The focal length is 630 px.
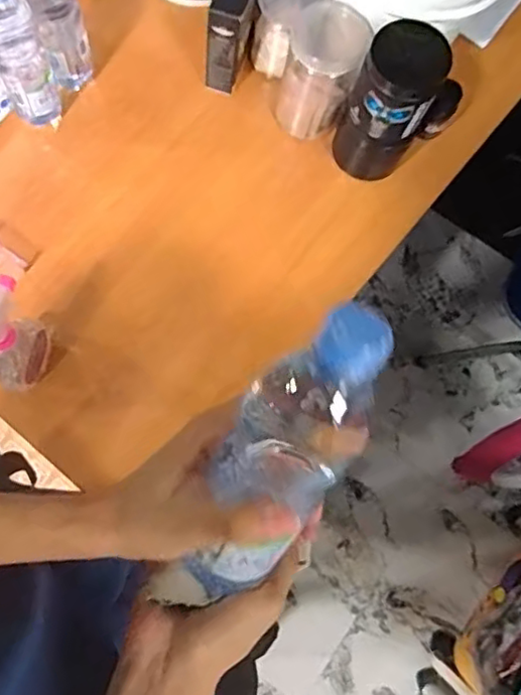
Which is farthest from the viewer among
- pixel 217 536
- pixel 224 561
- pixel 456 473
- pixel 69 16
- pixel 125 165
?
pixel 456 473

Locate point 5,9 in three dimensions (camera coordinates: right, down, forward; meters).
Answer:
(-0.296, -0.391, 0.712)

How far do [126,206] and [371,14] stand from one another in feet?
1.317

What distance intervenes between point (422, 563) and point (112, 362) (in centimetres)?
115.0

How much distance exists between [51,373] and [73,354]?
3.7 cm

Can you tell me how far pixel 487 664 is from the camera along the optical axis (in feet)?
4.363

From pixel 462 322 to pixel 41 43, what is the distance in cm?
135.4

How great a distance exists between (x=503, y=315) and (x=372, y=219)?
106.2cm

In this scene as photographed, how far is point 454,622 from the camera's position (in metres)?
1.601

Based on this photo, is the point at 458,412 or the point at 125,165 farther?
the point at 458,412

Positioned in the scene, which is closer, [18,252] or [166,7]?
[18,252]

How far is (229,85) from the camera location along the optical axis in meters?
0.915

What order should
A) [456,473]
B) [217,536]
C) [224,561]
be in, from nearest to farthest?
1. [217,536]
2. [224,561]
3. [456,473]

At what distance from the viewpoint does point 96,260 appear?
857 mm

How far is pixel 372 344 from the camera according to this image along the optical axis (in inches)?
11.25

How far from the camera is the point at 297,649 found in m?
1.566

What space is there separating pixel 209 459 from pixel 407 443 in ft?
4.703

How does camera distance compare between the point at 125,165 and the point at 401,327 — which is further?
the point at 401,327

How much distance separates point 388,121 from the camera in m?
0.777

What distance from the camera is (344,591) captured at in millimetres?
1605

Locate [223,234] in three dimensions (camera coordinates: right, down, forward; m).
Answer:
(-0.055, -0.160, 0.892)

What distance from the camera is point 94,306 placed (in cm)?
84.5

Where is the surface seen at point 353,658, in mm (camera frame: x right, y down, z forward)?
(221, 755, 1562)
